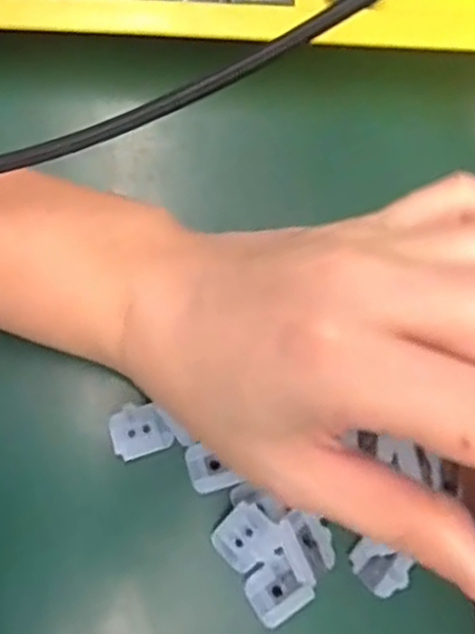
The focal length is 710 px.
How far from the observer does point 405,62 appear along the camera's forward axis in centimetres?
29.9

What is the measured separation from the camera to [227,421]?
19.1cm

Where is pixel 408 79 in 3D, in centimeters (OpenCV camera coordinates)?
(7.3, -10.1, 30.0)

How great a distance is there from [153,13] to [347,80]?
0.304ft

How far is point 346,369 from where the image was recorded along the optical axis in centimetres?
17.0

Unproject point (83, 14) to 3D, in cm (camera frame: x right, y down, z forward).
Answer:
(-5.8, -11.5, 25.0)

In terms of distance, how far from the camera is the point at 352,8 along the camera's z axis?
0.575ft

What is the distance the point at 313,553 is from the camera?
0.859ft

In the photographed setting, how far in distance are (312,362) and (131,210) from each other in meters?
0.082

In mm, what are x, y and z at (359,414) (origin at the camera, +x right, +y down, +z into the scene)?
(26, 19, 172)

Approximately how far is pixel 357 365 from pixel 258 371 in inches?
1.00

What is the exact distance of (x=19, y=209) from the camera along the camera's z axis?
212 mm

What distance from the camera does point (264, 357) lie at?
182mm

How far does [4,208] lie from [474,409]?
0.137 m

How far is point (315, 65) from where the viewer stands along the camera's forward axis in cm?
29.8

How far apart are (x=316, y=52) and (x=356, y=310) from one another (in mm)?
165

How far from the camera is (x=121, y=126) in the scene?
0.635 ft
